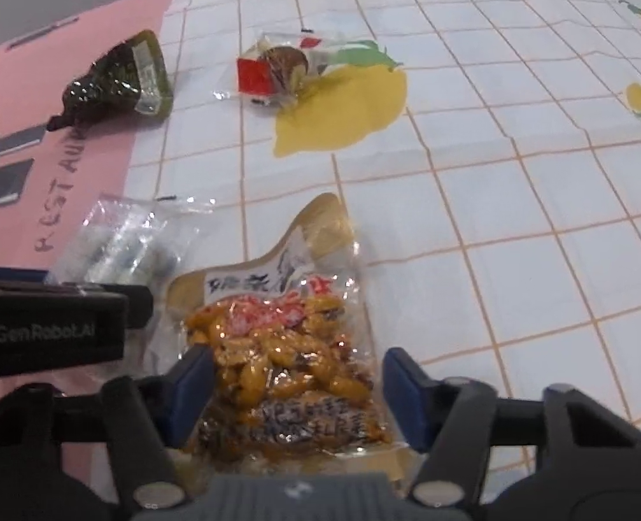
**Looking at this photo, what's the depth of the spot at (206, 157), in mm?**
262 mm

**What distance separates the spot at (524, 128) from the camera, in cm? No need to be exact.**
25 cm

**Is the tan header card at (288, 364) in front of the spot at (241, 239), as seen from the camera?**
yes

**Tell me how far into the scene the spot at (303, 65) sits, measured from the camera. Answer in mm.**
270 mm

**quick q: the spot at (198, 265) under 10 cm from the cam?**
no

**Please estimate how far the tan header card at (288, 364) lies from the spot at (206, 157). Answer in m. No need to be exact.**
0.16 m

